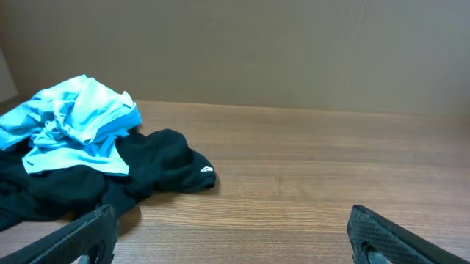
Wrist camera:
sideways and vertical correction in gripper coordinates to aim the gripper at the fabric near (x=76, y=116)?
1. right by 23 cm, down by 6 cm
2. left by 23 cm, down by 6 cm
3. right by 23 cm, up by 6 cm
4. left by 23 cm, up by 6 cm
2
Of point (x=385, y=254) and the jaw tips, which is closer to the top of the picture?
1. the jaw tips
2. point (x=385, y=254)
1
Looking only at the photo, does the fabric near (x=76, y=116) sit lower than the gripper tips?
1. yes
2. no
2
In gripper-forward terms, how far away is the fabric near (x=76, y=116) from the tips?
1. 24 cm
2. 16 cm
1
